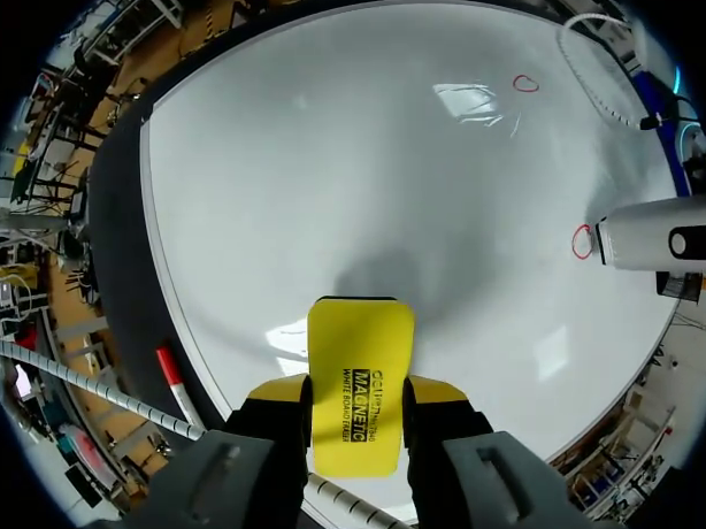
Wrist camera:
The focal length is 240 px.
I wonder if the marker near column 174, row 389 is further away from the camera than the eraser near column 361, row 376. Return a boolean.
True

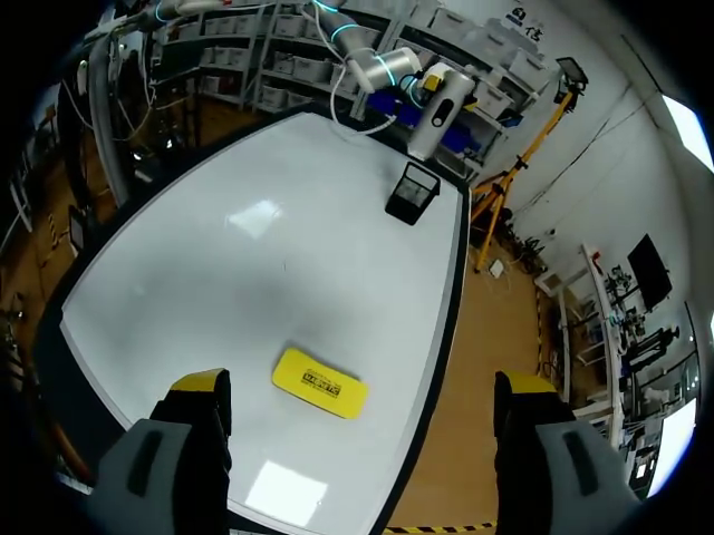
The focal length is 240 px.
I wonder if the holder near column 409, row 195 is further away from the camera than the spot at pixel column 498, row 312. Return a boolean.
False

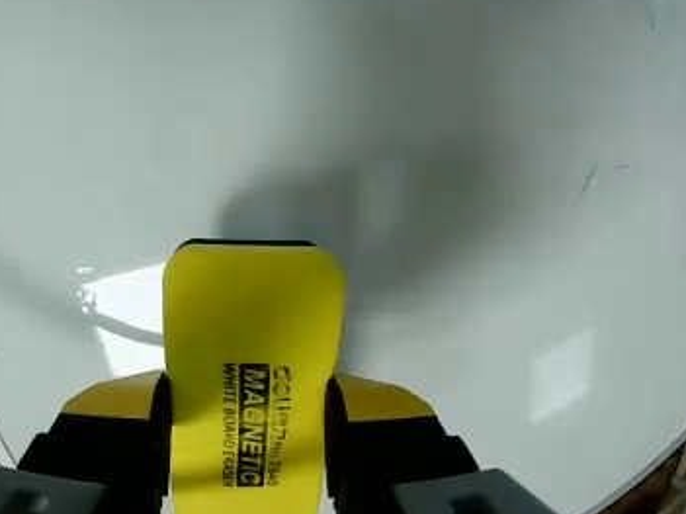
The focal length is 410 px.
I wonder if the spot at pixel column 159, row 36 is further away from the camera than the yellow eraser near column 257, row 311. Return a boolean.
True

